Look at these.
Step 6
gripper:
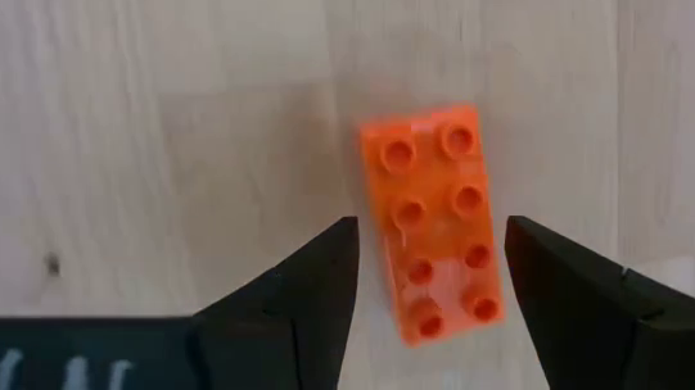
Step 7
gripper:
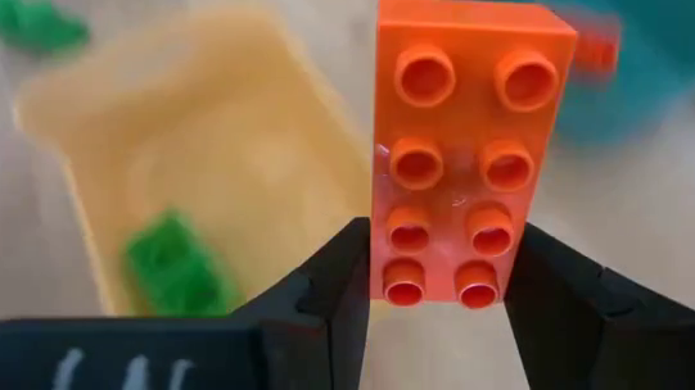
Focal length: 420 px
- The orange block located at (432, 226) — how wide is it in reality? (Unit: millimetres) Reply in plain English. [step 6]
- The width of the orange block located at (432, 226) is 30 millimetres.
